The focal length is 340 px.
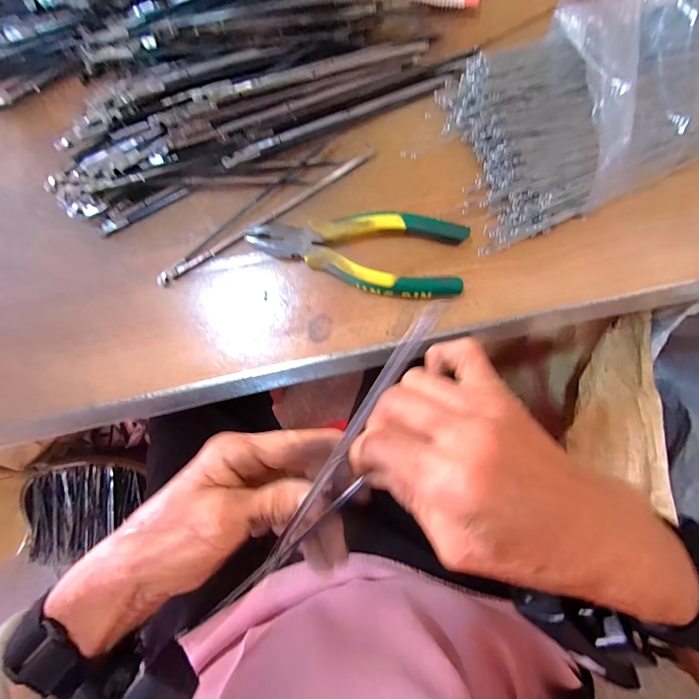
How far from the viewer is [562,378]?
452 millimetres

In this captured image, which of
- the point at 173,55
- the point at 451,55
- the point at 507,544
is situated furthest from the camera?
the point at 451,55

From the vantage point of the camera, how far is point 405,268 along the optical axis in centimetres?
26.0

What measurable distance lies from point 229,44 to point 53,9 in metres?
0.13

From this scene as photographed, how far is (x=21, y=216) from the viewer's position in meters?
0.26

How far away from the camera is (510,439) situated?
0.15 meters

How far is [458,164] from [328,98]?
10.8 centimetres

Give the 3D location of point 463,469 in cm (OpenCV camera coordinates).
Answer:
(4.7, 5.0, 14.0)

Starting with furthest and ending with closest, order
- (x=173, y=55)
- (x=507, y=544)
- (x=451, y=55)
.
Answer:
(x=451, y=55) > (x=173, y=55) > (x=507, y=544)

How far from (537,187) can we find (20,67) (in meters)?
0.40

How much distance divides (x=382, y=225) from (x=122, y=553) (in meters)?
0.25

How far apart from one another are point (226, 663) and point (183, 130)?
388 mm

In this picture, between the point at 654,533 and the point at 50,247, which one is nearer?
the point at 654,533

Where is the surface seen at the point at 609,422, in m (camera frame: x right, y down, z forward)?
(0.245, 0.069, 0.320)

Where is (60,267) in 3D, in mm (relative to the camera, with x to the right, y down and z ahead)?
(-220, -63, 259)

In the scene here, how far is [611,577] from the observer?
14.3 centimetres

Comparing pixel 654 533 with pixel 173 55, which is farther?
pixel 173 55

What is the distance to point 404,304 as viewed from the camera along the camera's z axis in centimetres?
26.1

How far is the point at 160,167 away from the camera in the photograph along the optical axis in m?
0.25

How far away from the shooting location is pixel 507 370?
0.58 m

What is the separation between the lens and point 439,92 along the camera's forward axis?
250mm
